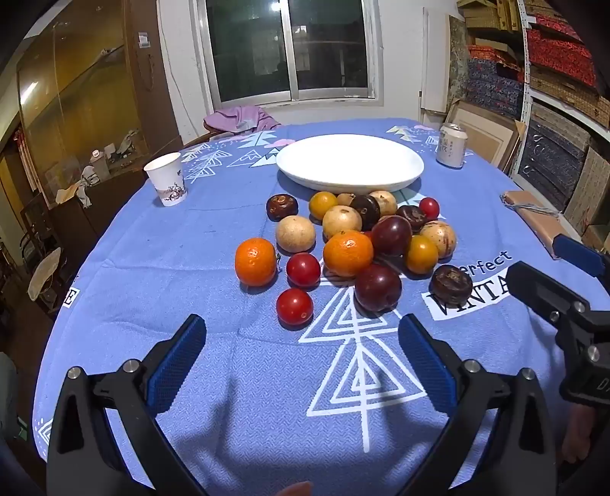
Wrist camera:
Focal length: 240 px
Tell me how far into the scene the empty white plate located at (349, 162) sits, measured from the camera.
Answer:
Approx. 16.4in.
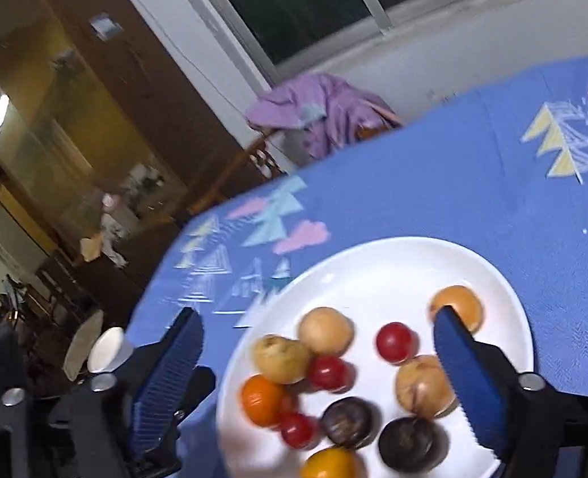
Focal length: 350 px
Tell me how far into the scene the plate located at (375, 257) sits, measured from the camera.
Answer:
Approx. 12.6in.
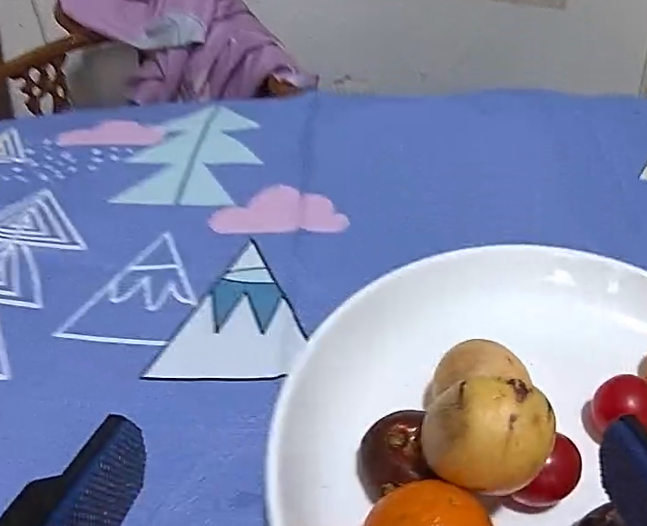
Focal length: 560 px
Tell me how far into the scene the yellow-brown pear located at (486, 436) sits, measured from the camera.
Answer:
Approx. 6.2in.
